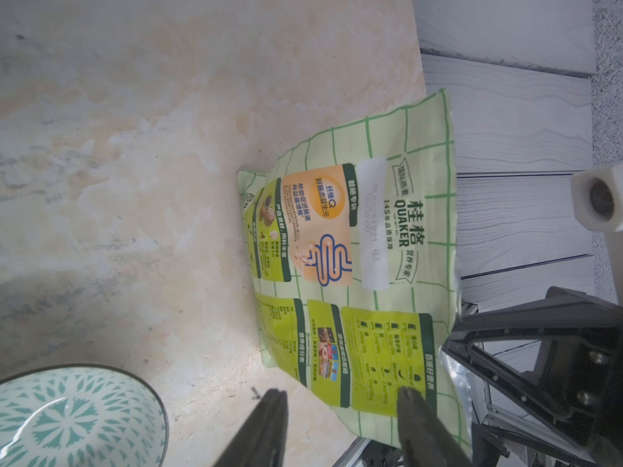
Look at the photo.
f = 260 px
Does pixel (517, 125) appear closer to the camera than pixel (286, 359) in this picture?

Nope

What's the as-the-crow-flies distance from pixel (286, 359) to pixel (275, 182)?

13 cm

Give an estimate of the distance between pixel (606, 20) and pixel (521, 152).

18 cm

